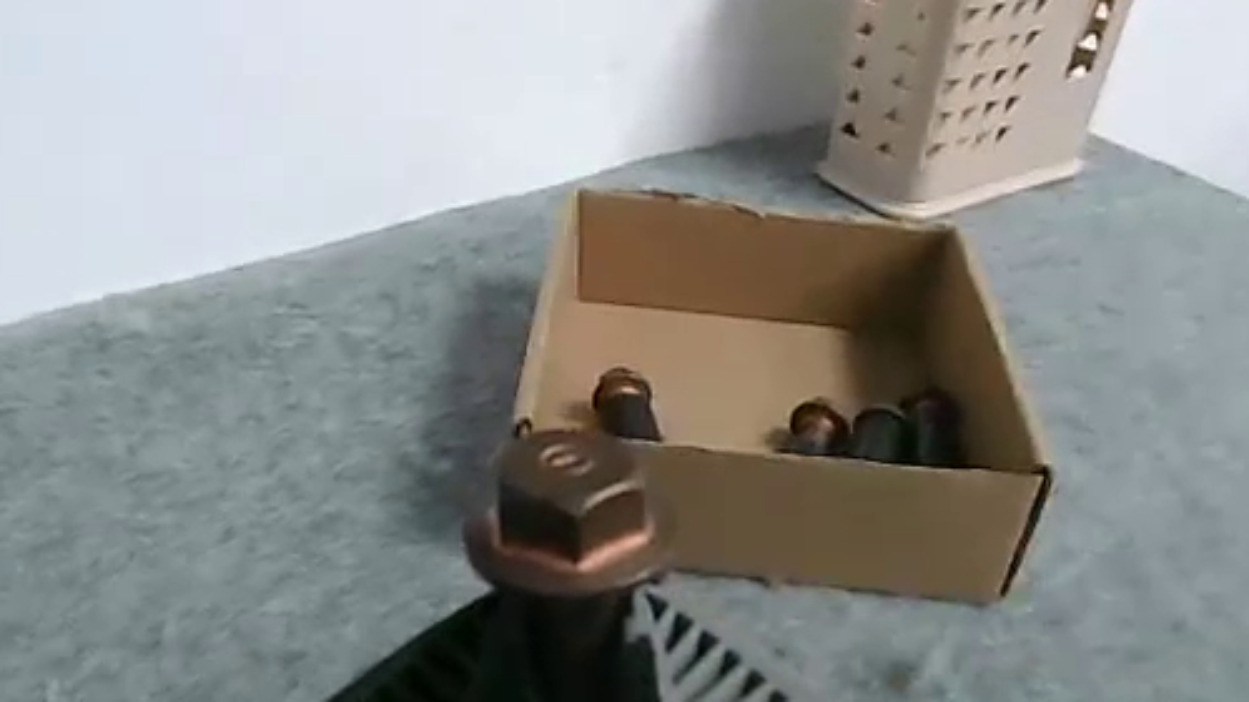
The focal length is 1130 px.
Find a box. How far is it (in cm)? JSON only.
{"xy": [768, 520], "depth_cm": 32.9}
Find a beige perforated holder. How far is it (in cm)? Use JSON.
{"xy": [981, 11], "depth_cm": 47.2}
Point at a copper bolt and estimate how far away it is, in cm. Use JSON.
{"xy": [568, 562], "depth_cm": 11.5}
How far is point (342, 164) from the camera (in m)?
0.474
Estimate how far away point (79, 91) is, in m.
0.399
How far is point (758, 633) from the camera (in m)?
0.329
